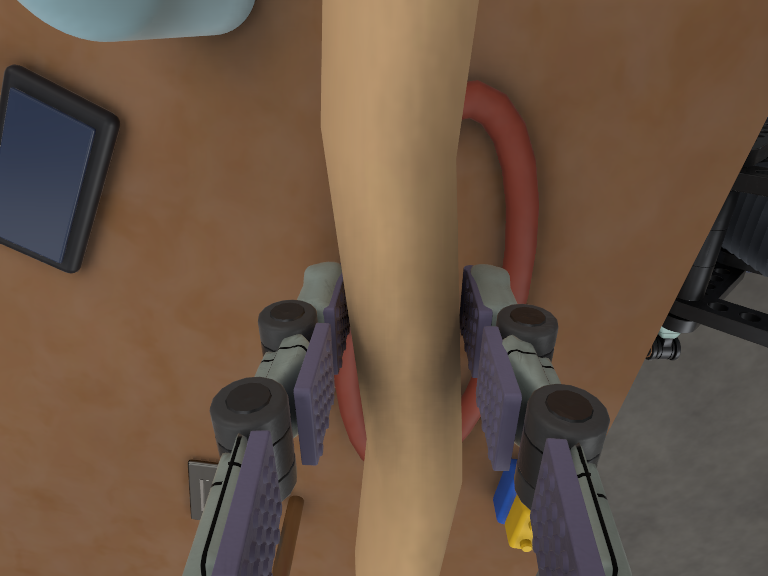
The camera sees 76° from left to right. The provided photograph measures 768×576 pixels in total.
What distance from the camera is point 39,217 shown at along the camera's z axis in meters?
0.335

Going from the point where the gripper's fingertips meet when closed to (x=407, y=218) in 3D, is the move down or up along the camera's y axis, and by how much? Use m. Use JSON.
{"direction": "up", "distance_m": 0.025}

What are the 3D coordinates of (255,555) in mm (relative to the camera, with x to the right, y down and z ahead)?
(-19, 40, 73)

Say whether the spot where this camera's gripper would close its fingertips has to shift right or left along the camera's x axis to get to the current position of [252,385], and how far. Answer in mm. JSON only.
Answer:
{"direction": "left", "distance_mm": 32}

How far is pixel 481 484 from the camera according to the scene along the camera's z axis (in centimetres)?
47.4

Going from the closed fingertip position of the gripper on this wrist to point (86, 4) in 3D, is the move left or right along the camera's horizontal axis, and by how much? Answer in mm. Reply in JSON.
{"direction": "left", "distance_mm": 102}

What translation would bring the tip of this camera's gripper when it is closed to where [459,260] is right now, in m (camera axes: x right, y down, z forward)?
(0.050, -0.031, 0.221)

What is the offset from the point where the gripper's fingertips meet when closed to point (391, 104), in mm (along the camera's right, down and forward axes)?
(-5, -43, -54)

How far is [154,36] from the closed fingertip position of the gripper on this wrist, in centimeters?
16.6

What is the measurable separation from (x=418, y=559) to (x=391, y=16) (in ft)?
0.472

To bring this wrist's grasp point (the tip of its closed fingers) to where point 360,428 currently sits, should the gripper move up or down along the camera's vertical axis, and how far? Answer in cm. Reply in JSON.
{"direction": "down", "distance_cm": 10.8}

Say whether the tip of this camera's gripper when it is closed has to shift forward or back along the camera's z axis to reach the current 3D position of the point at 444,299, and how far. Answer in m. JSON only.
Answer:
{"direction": "back", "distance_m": 0.027}

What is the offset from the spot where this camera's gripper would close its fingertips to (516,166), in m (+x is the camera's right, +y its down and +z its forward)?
(0.077, -0.087, 0.166)

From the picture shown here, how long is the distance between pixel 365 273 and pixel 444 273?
0.018m

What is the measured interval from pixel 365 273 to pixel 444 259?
0.018 m

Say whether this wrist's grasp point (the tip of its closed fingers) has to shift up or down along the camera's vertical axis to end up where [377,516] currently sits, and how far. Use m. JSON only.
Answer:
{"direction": "down", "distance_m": 0.060}

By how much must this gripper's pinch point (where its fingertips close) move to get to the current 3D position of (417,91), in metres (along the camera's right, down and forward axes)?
(0.000, -0.045, -0.054)

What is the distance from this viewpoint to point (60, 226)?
338 mm

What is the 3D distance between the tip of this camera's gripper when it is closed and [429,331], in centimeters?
2.8

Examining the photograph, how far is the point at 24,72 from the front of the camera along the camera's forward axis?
0.297 m
